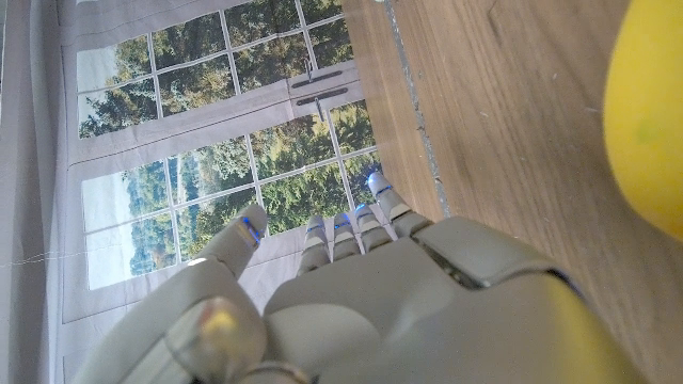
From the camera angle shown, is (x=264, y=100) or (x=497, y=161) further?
(x=264, y=100)

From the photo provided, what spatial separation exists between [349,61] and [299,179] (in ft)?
0.971

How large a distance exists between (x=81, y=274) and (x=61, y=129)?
33.6 centimetres

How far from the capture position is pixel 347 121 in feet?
1.845

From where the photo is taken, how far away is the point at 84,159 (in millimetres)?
568

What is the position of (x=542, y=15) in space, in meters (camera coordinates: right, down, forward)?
(0.101, -0.082, 0.117)

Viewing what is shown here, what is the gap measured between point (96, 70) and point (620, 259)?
3.130ft

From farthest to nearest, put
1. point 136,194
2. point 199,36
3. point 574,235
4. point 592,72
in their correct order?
point 199,36, point 136,194, point 574,235, point 592,72

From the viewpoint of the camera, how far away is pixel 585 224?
0.118 m

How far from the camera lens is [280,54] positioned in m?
0.595

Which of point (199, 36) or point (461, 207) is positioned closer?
point (461, 207)

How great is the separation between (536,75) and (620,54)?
0.065 meters

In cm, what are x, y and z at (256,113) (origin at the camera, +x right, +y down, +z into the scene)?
(-19.0, -18.5, 57.3)

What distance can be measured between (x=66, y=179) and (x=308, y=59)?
0.628m

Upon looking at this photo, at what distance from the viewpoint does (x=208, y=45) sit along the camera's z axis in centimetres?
61.1

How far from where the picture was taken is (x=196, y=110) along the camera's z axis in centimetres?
58.2

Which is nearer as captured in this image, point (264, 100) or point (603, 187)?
point (603, 187)

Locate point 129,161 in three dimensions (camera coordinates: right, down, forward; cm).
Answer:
(-48.7, -7.8, 56.4)

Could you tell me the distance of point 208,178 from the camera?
0.550 metres

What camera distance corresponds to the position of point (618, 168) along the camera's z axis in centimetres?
7.7

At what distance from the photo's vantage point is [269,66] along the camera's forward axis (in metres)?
0.592

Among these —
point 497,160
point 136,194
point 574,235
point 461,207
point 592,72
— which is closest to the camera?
point 592,72

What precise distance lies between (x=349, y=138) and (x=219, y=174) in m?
0.310
